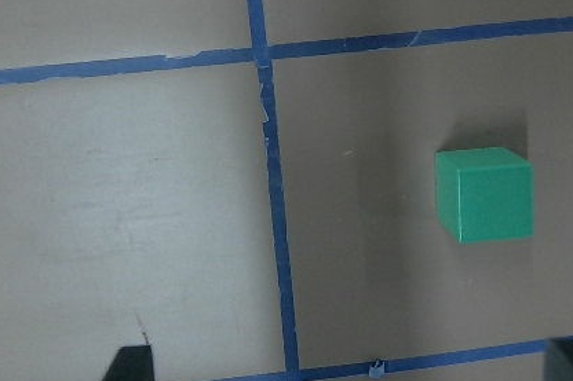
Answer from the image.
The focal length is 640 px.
I'd like to know the width of the green cube. Answer in centimetres. No need to be exact. Write numbers in words.
six centimetres
